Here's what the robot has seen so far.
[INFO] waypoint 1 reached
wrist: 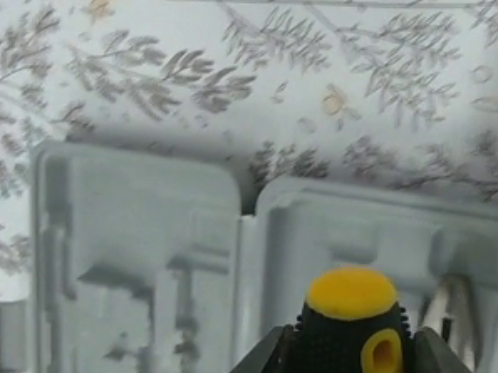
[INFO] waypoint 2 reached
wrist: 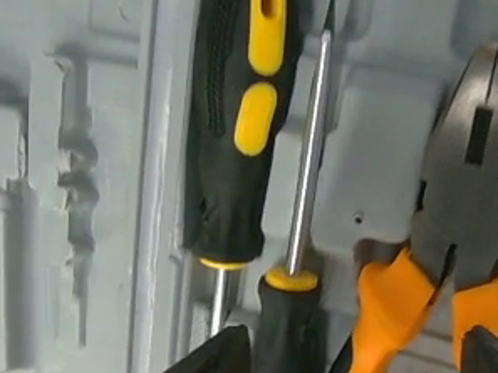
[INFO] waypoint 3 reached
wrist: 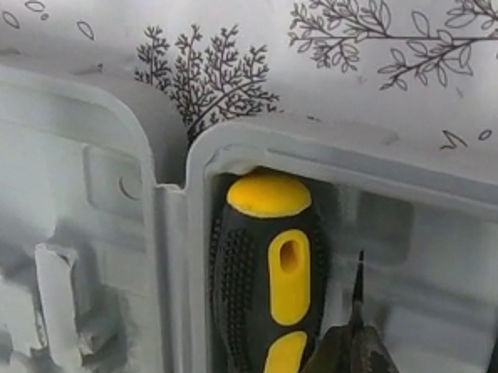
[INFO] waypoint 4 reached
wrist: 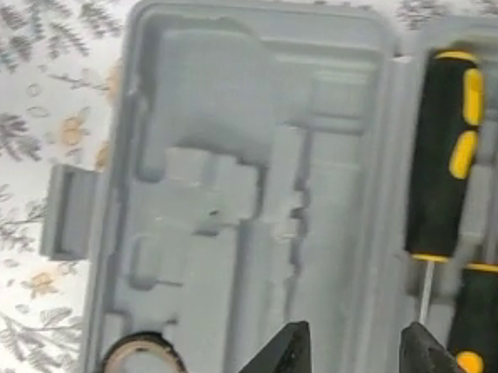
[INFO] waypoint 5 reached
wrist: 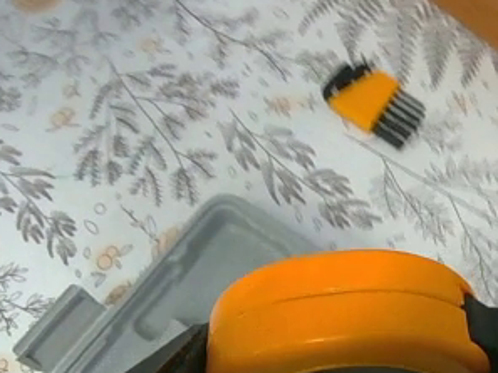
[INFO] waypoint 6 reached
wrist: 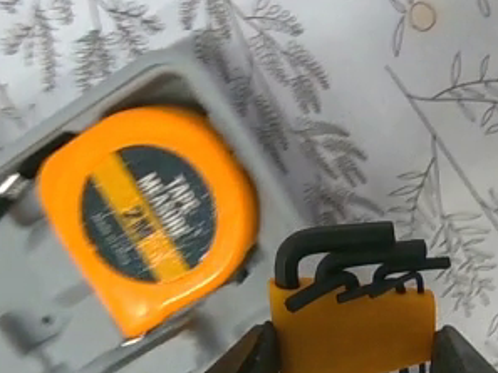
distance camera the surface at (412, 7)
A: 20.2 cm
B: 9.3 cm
A
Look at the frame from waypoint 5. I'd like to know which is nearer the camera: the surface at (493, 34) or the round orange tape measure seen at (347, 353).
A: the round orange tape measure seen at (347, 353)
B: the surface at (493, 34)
A
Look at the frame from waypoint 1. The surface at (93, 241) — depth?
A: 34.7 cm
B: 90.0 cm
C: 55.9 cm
A
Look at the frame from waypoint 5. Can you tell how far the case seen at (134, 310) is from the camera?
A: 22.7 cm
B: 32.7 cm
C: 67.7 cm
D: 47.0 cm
B
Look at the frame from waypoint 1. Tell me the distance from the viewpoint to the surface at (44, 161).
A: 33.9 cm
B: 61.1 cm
A
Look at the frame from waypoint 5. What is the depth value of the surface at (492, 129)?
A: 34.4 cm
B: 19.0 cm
A
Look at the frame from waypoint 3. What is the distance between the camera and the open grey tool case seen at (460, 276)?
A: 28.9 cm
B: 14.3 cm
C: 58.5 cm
B
